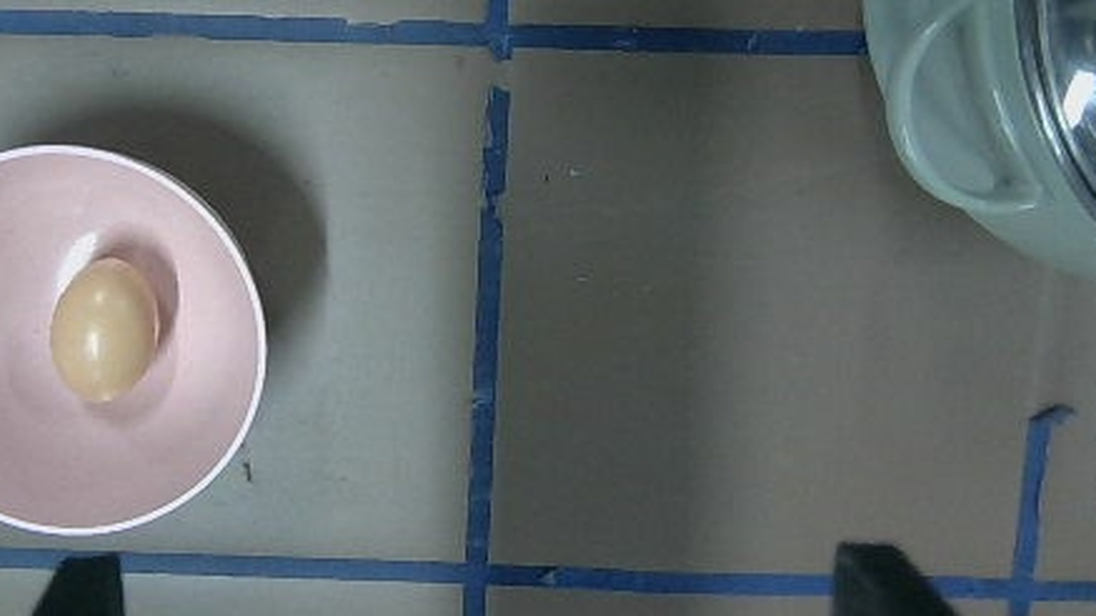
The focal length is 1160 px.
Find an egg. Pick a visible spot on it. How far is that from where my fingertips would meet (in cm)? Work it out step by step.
Where the fingertips would meet: at (469, 581), depth ≈ 16.0 cm
Egg: at (103, 324), depth ≈ 46.0 cm
Ahead = object depth - fingertip depth = 46.0 - 16.0 = 30.0 cm
Right of the fingertips ≈ -12.2 cm
Down from the fingertips ≈ 0.6 cm
Straight-line distance = sqrt(ahead^2 + right^2 + down^2) = sqrt(30.0^2 + (-12.2)^2 + 0.6^2) = 32.4 cm
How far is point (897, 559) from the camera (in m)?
0.140
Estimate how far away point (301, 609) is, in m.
0.519
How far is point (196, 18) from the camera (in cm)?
47.9
